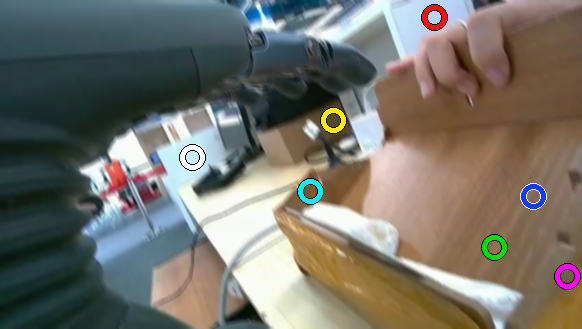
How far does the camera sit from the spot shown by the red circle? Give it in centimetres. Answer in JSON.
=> {"result_cm": 54}
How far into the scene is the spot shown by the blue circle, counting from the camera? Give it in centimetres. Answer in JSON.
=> {"result_cm": 17}
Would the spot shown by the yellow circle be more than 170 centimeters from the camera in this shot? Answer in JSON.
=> {"result": false}
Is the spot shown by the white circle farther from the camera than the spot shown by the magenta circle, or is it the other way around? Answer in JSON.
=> {"result": "spot shown by the white circle"}
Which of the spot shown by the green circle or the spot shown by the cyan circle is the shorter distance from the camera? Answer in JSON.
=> {"result": "spot shown by the green circle"}
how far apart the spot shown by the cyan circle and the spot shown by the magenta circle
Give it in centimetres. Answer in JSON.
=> {"result_cm": 19}
